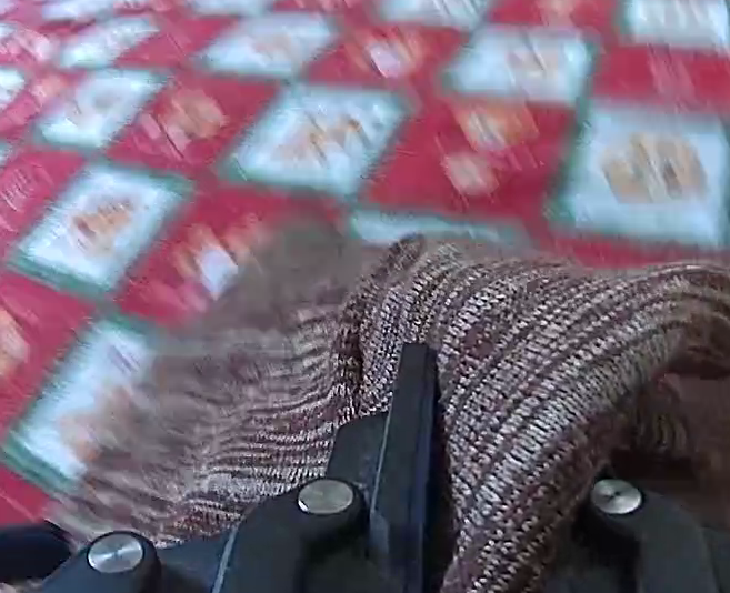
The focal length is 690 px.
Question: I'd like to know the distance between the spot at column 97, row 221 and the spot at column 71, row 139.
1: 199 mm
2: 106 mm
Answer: 2

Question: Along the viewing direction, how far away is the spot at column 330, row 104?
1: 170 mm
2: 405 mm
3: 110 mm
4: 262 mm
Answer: 2

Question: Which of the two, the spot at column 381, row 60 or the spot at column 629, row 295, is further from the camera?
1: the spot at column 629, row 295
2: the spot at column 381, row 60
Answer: 2

